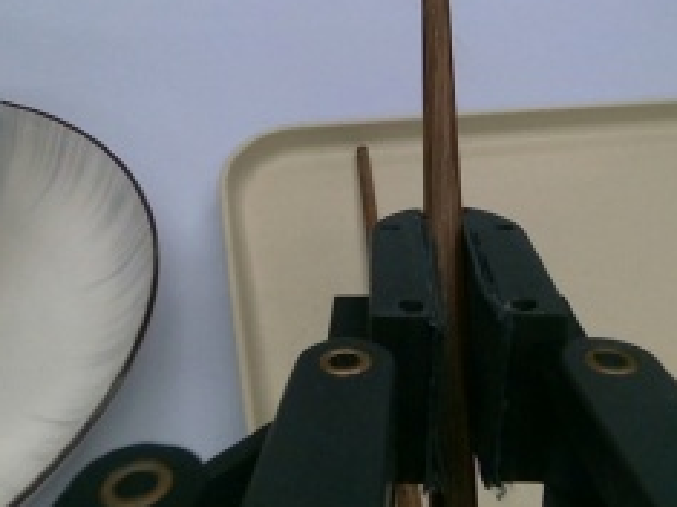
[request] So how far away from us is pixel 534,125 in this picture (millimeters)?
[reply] 285 millimeters
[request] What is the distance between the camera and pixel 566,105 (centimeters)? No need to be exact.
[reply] 31 centimeters
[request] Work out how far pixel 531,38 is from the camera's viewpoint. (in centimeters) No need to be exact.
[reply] 35 centimeters
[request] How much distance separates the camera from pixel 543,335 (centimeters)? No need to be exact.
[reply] 7 centimeters
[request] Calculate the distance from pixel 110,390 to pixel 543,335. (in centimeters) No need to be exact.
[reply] 12 centimeters
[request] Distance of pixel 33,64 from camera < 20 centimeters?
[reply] nope
